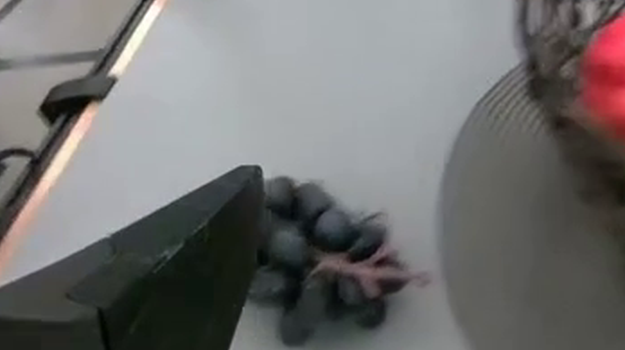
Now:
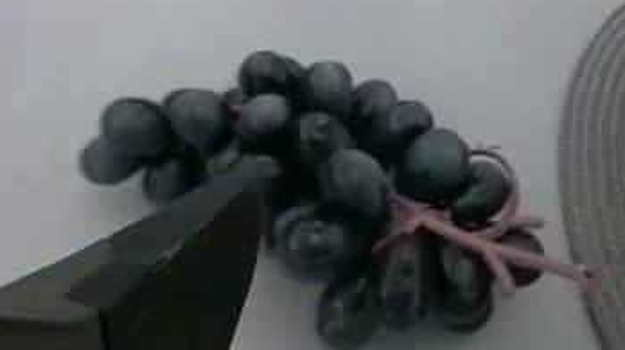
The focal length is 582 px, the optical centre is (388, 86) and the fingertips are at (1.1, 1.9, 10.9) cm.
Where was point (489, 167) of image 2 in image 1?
[367, 225]
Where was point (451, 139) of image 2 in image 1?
[338, 213]
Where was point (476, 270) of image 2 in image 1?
[357, 286]
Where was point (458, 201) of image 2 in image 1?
[351, 248]
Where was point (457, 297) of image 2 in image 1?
[349, 303]
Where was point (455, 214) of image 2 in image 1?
[351, 256]
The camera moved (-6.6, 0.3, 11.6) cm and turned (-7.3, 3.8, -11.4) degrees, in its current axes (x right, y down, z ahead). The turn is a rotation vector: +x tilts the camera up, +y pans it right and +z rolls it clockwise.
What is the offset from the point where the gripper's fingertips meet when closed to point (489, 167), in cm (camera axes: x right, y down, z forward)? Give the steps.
Match in image 1: (367, 225)
Lens distortion: small
Corrected for the turn = (367, 225) rotated by (7.3, -3.8, 11.4) degrees = (310, 139)
Shift in x = 310 - 489 = -179 px
Pixels from centre = 310 - 388 = -78 px
Depth = (focal length · move right - pixels from centre · move ahead) / shift = (582 · (-6.6) - (-78) · 11.6) / (-179) = (-3841.2 - (-904.8)) / (-179) = -2936.4 / (-179) = 16.4 cm
Right of the camera = (x - centre x) · depth / focal length = (489 - 388) · 16.4 / 582 = 2.8 cm
Down from the camera = (y - centre y) · depth / focal length = (167 - 86) · 16.4 / 582 = 2.3 cm
Offset = (right, down, depth) - fingertips = (2.8, 2.3, 16.4) - (1.1, 1.9, 10.9) = (1.7, 0.4, 5.5) cm
Would the fingertips close on that exact spot? no
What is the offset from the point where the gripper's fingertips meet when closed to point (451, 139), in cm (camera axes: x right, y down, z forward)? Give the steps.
Match in image 1: (338, 213)
Lens distortion: small
Corrected for the turn = (338, 213) rotated by (7.3, -3.8, 11.4) degrees = (284, 122)
Shift in x = 284 - 451 = -167 px
Pixels from centre = 284 - 388 = -104 px
Depth = (focal length · move right - pixels from centre · move ahead) / shift = (582 · (-6.6) - (-104) · 11.6) / (-167) = (-3841.2 - (-1206.4)) / (-167) = -2634.8 / (-167) = 15.8 cm
Right of the camera = (x - centre x) · depth / focal length = (451 - 388) · 15.8 / 582 = 1.7 cm
Down from the camera = (y - centre y) · depth / focal length = (139 - 86) · 15.8 / 582 = 1.4 cm
Offset = (right, down, depth) - fingertips = (1.7, 1.4, 15.8) - (1.1, 1.9, 10.9) = (0.6, -0.5, 4.9) cm
Would the fingertips close on that exact spot? no
